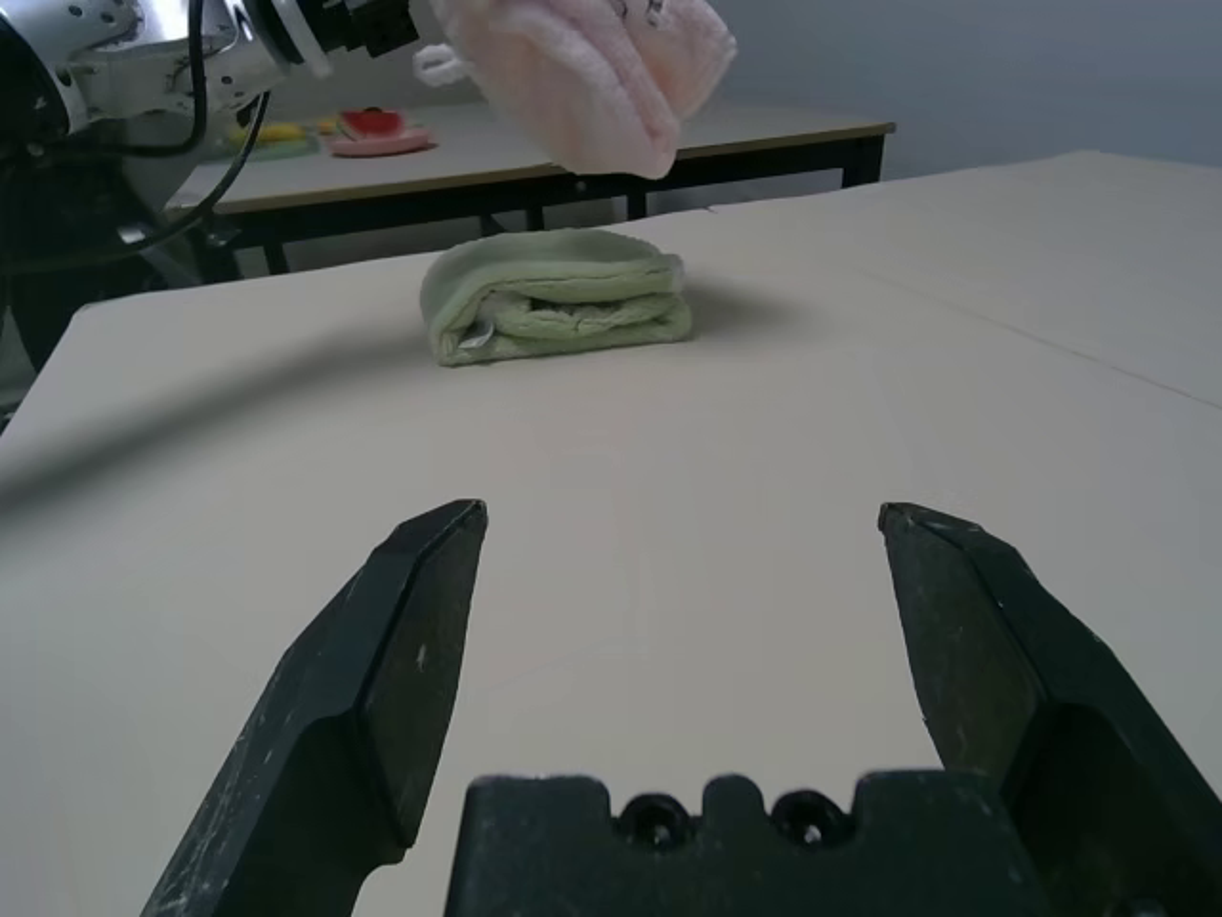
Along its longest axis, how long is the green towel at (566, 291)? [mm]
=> 170 mm or so.
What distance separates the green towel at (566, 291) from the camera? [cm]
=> 48.3 cm.
